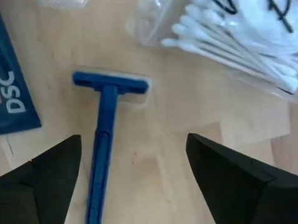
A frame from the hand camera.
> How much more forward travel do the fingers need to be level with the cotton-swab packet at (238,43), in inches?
0.5 in
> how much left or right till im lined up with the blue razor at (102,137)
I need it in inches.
Left 0.8 in
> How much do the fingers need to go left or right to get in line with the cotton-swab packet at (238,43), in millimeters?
Right 50 mm
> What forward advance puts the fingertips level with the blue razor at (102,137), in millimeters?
5 mm
